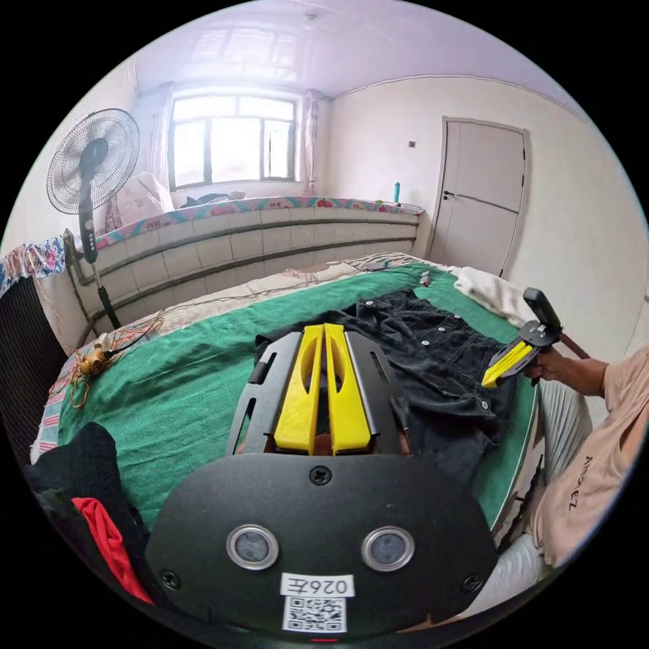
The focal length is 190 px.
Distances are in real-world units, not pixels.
The distance from the point at (211, 322) to the point at (328, 180) is 376.1 cm.
The point at (211, 322) sits 47.3 cm from the camera.
The point at (291, 177) has a depth from the camera of 272.7 cm.
The Euclidean distance from the point at (291, 177) to the point at (443, 439) measures 391.8 cm.
From the viewpoint of this photo, the point at (328, 180) is 295.1 cm away.
